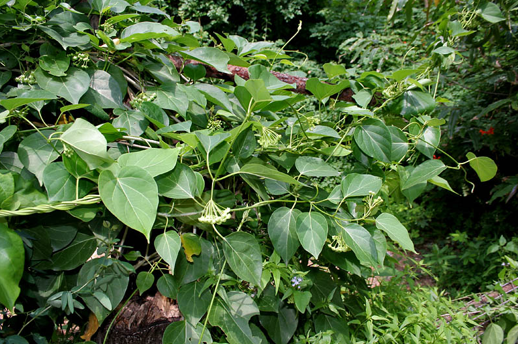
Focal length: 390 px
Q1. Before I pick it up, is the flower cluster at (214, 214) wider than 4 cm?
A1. yes

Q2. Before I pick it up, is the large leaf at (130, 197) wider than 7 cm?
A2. yes

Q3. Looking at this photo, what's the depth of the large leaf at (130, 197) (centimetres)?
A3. 59.1 cm

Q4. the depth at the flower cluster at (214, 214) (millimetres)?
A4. 701 mm

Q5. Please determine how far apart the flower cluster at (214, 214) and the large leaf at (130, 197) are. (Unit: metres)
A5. 0.163 m

